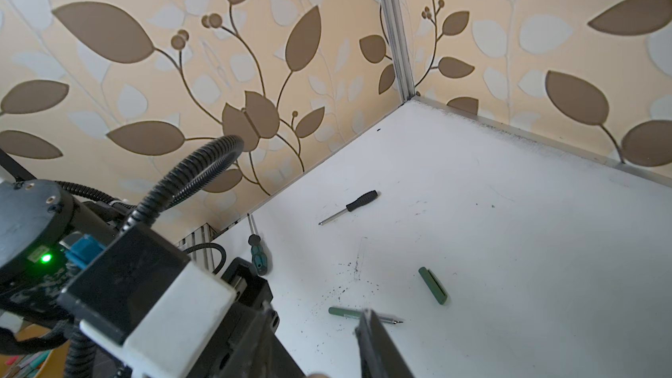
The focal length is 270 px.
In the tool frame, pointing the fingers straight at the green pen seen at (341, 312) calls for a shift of 4.7 centimeters to the right and 30.5 centimeters down.
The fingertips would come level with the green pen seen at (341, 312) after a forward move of 23.8 centimeters.
